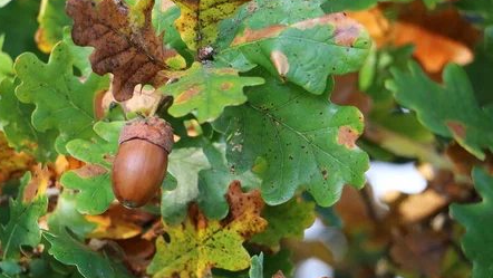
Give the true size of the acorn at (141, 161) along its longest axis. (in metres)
I'd put the acorn at (141, 161) at 0.029 m.
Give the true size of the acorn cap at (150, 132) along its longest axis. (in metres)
I'd put the acorn cap at (150, 132) at 0.016 m.
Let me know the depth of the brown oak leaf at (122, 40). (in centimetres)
Its depth is about 38.7 cm.
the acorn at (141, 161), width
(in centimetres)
1.6 cm wide.
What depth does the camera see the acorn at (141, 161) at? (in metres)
It's 0.379 m away.
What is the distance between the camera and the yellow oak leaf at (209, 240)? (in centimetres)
It's 42.6 cm away.
